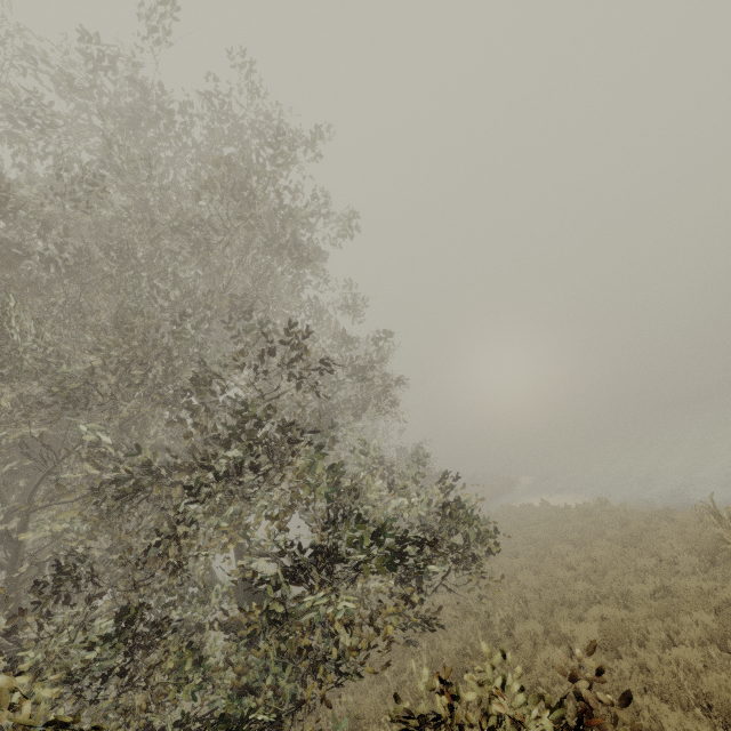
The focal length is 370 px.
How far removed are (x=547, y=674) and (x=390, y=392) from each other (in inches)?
332

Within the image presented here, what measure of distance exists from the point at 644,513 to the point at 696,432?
23821 mm

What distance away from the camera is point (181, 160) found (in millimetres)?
9008

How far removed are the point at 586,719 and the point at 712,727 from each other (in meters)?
4.88

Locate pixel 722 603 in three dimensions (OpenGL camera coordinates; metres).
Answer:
(7.97, -5.32, -8.16)

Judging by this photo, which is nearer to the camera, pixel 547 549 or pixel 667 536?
pixel 667 536

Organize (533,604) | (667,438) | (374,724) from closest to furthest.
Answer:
(374,724) < (533,604) < (667,438)

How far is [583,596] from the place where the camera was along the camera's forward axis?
10320 mm

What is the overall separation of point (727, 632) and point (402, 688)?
23.0 ft

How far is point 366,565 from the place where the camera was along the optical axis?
14.9 ft

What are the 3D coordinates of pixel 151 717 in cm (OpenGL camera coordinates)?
(-279, -458, -475)

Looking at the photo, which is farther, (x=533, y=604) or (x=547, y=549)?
(x=547, y=549)

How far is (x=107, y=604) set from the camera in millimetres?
5215

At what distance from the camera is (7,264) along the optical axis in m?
5.57

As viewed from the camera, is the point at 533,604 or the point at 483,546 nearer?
the point at 483,546

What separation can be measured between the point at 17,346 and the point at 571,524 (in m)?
20.0

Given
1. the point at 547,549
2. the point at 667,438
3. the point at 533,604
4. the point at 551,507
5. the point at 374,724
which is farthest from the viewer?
the point at 667,438

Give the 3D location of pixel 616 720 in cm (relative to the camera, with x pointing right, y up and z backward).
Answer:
(208, -294, -303)

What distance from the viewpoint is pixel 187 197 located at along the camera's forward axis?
8.53 meters

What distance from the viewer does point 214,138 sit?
8484mm

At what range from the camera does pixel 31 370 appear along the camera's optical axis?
18.8ft

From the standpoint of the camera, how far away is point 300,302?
38.5 ft
